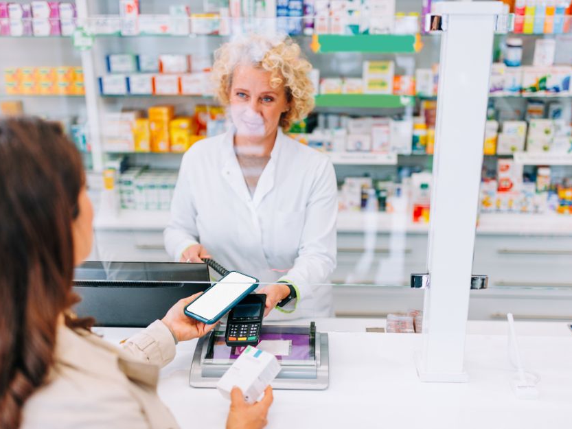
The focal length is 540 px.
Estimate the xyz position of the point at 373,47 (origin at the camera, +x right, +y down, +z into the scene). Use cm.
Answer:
(50, -95, 307)

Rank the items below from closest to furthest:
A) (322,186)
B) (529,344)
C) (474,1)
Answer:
(474,1) → (529,344) → (322,186)

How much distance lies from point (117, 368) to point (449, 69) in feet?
3.09

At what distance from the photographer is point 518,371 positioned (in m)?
1.42

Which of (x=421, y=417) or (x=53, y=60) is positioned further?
(x=53, y=60)

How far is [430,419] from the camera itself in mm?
1274

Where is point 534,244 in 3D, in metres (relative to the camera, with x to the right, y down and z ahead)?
(1.45, 0.17, 3.14)

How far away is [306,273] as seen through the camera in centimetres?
181

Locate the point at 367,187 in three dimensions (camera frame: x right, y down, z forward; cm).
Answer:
(52, -18, 345)

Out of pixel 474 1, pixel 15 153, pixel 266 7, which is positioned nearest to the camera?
pixel 15 153

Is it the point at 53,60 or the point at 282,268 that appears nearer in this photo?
the point at 282,268

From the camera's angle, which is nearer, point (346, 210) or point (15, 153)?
point (15, 153)

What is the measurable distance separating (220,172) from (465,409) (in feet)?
3.97

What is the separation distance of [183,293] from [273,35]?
0.94 metres

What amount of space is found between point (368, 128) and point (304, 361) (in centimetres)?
221

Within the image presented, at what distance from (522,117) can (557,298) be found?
117cm

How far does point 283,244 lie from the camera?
2.03 metres

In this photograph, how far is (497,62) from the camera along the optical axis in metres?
3.31

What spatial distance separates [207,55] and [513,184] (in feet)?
6.86

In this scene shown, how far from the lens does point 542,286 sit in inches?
57.1

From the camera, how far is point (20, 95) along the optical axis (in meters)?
3.29

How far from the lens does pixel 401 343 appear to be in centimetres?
160

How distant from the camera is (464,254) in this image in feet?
4.39
